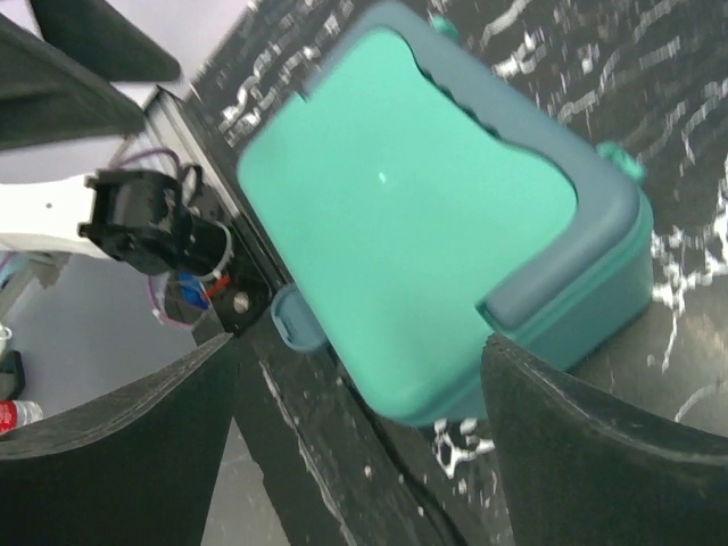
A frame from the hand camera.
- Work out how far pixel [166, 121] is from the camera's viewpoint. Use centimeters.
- 69.1 cm.
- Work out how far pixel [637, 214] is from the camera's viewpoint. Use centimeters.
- 19.2 cm.
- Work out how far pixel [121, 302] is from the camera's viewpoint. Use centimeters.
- 63.3 cm.
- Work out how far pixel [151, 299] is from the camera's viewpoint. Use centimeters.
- 58.7 cm.
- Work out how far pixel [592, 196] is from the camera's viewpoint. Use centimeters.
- 19.7 cm.
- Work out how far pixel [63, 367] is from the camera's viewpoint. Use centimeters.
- 66.6 cm.
